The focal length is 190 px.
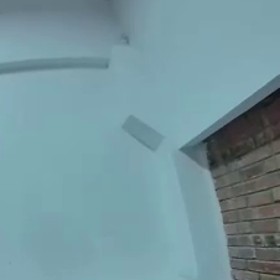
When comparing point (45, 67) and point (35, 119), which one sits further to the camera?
point (45, 67)

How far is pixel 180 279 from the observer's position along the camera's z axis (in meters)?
0.753

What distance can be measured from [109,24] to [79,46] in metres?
0.399

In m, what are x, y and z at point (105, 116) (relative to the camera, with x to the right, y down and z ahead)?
(-0.191, -0.135, 1.088)

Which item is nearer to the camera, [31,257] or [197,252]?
[31,257]

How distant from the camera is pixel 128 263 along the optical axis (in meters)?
0.752

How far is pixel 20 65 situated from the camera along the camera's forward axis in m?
1.000

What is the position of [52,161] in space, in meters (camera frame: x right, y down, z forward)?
(-0.421, 0.091, 0.846)

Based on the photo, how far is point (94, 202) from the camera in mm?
832

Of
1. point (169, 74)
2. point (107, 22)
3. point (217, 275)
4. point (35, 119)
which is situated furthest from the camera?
point (107, 22)

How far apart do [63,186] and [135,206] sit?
37.3 centimetres

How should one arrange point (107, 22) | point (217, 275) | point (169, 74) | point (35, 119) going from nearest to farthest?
point (217, 275) → point (35, 119) → point (169, 74) → point (107, 22)

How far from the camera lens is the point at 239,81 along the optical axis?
0.663 meters

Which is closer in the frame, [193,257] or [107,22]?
[193,257]

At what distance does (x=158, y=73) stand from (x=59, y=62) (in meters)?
0.594

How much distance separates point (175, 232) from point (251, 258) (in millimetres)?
380

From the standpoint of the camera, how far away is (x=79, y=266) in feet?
2.171

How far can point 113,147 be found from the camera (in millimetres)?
1011

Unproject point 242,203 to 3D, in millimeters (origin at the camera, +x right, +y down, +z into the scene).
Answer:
(469, 258, 783)

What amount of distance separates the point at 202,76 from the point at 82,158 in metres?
0.665

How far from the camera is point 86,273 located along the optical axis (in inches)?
25.91

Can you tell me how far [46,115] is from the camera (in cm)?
95.0

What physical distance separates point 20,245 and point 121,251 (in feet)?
1.543
